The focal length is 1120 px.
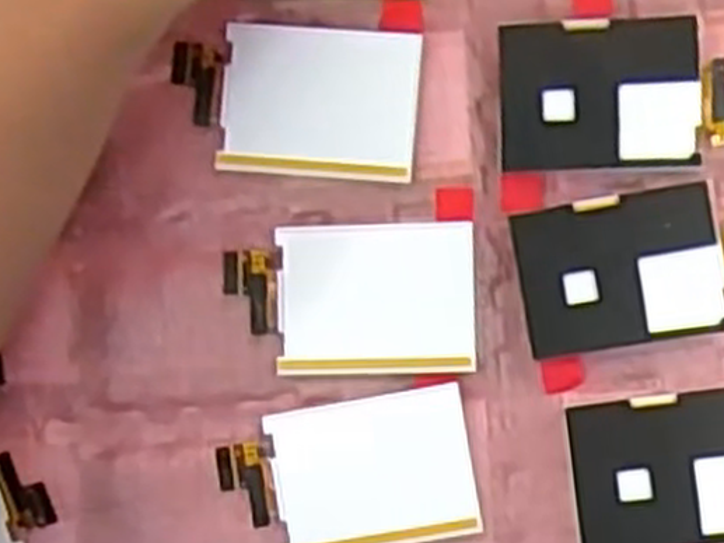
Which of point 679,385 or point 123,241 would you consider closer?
point 679,385

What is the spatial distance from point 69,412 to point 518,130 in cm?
12.5

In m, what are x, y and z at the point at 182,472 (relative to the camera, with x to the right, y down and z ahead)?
(-0.042, 0.048, 0.270)

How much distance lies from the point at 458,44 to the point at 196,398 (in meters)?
0.104

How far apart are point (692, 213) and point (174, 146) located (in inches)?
4.79

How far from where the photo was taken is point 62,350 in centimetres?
27.8

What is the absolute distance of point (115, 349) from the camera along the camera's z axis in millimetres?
273

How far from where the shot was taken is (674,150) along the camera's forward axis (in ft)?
0.819

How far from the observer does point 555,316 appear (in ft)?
0.828

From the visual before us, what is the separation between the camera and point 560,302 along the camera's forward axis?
0.827ft

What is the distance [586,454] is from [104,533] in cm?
11.6

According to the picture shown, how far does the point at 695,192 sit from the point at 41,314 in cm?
15.6

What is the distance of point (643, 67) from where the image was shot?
25.1 centimetres

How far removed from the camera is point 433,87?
0.266 m

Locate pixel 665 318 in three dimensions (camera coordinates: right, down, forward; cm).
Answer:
(6.9, 1.1, 24.8)

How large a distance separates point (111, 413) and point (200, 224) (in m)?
0.050

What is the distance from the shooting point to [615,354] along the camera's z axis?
0.255 m

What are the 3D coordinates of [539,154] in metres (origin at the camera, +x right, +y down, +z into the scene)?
(0.041, -0.027, 0.256)

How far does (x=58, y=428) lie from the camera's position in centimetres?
27.4
